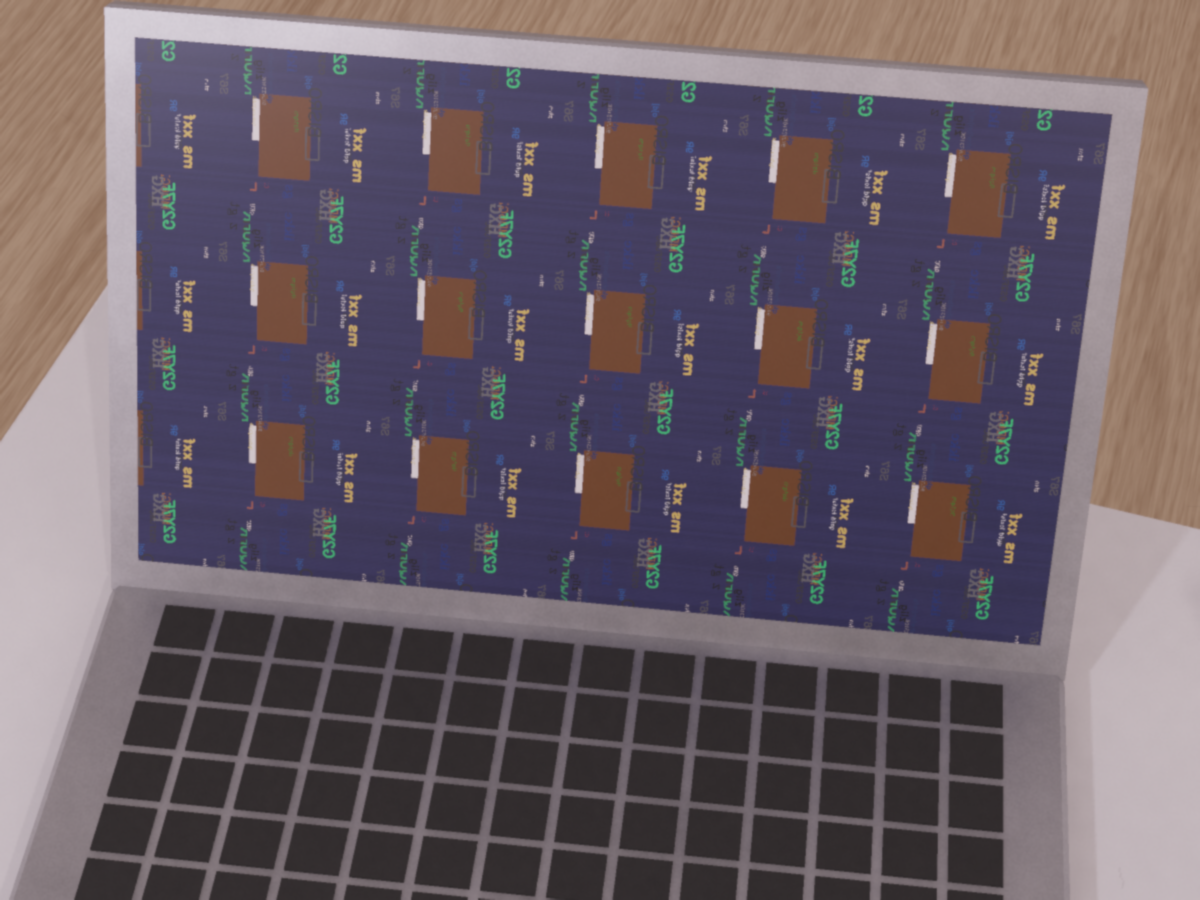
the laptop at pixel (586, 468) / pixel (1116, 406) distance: 1.50 m.
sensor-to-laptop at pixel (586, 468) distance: 0.73 m.
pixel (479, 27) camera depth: 2.53 m.
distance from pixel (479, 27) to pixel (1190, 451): 0.90 m.
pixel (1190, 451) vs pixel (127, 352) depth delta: 1.39 m.
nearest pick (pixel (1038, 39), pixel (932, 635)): Pixel (932, 635).
